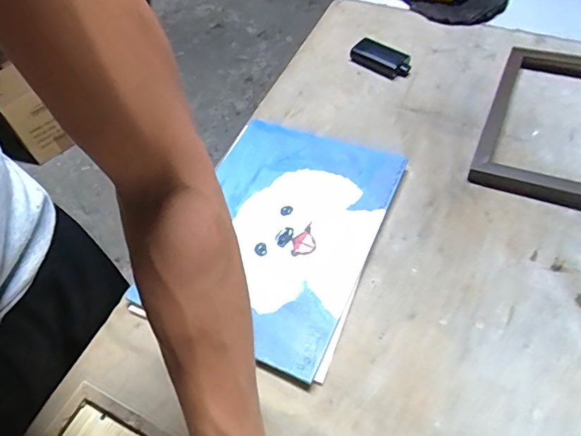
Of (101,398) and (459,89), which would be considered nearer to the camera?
(101,398)

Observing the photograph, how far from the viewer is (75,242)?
19.31 inches

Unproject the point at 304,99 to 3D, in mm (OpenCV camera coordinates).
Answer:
(22, -181, 696)

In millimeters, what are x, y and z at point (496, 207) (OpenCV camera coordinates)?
(246, -13, 545)

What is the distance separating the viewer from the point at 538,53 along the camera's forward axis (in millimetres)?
678

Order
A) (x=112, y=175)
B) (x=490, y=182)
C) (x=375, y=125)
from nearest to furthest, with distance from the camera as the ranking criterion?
(x=112, y=175) < (x=490, y=182) < (x=375, y=125)

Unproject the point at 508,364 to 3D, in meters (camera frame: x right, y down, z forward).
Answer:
(0.209, 0.140, 0.437)

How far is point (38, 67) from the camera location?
0.196m

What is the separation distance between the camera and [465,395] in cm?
42.5

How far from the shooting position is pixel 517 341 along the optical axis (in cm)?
44.7

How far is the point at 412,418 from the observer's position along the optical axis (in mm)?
419

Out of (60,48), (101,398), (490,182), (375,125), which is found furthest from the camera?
(375,125)

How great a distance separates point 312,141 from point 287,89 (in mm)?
136

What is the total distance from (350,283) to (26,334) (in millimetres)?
320

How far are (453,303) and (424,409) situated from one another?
0.115 m

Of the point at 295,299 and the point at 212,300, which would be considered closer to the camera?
the point at 212,300

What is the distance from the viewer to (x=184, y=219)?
0.262 meters

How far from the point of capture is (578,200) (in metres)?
0.531

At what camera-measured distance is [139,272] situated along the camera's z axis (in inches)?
11.51

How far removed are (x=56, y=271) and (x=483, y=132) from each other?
54.0 cm

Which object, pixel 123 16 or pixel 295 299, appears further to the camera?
pixel 295 299

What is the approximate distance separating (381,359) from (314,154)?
0.275 meters

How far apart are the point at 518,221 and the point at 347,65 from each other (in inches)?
14.11
